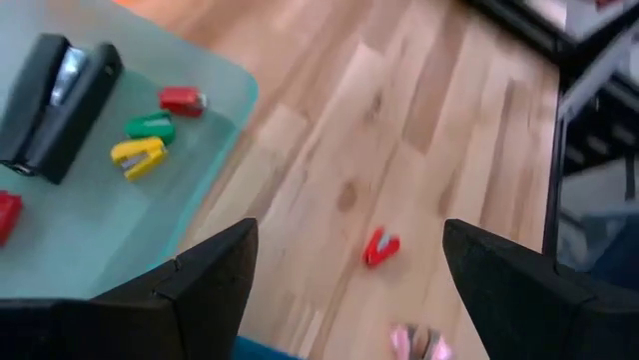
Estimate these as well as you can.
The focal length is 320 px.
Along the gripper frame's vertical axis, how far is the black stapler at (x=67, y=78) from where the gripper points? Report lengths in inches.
The gripper's vertical error to the black stapler at (x=67, y=78), expressed in its own frame, is 1.8 inches up.
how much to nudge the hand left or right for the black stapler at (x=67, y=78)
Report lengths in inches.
Measured sideways from the fingers, the position of the black stapler at (x=67, y=78) is 8.5 inches to the left.
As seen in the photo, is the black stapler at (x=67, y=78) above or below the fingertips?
The black stapler at (x=67, y=78) appears above the fingertips in the photo.
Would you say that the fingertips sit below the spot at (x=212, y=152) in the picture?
Yes.
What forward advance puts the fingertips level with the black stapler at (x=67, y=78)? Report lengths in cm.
Ignoring sideways offset, the black stapler at (x=67, y=78) is ahead of the fingertips along the tool axis by 17.6 centimetres.
